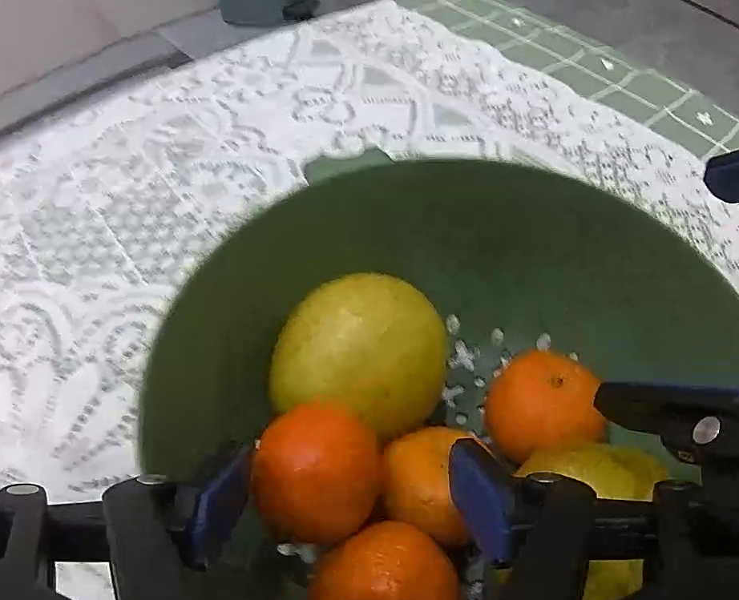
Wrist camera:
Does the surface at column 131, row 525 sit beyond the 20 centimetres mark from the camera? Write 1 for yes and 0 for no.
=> 0
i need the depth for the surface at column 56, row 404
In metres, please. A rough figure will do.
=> Approximately 0.25 metres.
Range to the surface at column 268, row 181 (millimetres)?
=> About 348 millimetres.
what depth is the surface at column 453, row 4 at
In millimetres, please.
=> Estimated at 531 millimetres.
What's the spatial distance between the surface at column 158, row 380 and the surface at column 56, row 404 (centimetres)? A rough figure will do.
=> It's about 12 centimetres.
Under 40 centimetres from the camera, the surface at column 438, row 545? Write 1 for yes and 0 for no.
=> 1
